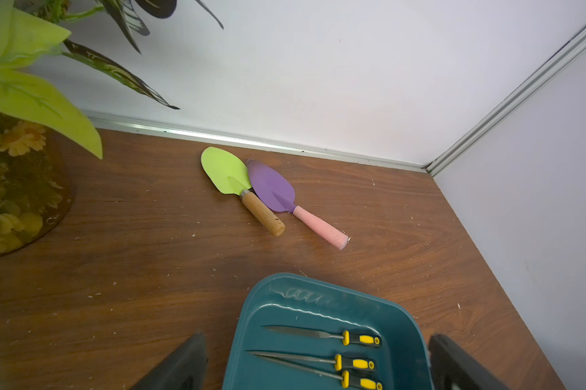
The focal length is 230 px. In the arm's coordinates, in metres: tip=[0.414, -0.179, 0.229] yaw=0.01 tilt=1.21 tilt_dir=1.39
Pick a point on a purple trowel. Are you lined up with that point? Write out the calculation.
Purple trowel: at (272, 188)
Where the gripper would land if it went straight down: (225, 384)
Gap right in the picture ~ 0.015 m
Gap up in the picture ~ 0.260 m
Picture right, in the arm's axes = (cos(yaw), sin(yaw)) = (cos(0.01), sin(0.01)) = (1.000, 0.010)
Picture up, in the arm's axes = (-sin(yaw), cos(yaw)) = (-0.010, 1.000)
Move = gap right * picture right + gap up * picture up = 0.015 * (1.000, 0.010) + 0.260 * (-0.010, 1.000) = (0.012, 0.260) m
Target = tip + move = (0.414, -0.179) + (0.012, 0.260) = (0.426, 0.081) m
Length of the move = sqrt(0.012**2 + 0.260**2) = 0.260 m
Lined up (within 0.02 m)? 0.260 >= 0.02, so no
